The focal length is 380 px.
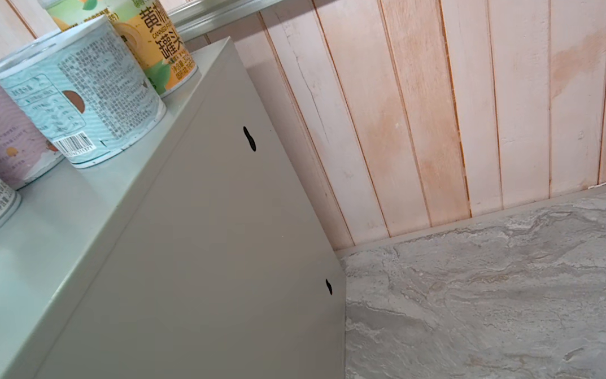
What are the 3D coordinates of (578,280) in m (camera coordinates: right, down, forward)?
(0.337, 0.104, 0.418)

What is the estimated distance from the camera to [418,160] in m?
0.56

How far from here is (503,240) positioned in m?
0.51

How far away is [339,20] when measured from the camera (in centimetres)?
47.9

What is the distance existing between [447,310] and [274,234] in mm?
255

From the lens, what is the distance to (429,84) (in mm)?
502

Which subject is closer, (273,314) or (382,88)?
(273,314)

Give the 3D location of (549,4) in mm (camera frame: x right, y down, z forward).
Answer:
(287, -199, 431)

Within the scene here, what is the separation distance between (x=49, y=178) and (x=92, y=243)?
13.4cm

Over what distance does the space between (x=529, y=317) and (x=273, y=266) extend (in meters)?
0.31

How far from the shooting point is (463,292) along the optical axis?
47.3cm

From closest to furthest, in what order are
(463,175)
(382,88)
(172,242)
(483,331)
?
1. (172,242)
2. (483,331)
3. (382,88)
4. (463,175)

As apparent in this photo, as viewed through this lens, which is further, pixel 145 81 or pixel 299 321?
pixel 299 321

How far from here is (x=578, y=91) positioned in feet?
1.55

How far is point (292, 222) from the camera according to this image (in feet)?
1.41

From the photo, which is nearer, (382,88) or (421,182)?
(382,88)

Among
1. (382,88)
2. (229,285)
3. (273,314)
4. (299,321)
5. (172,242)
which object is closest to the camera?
(172,242)

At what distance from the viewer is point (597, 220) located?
46.7cm

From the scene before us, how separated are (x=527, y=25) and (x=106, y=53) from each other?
0.44 metres

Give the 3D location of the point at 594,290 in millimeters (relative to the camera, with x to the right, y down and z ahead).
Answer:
(345, 112, 400)

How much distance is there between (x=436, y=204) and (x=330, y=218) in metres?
0.18

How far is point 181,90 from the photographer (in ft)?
1.06

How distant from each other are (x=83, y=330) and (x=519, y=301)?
1.489ft
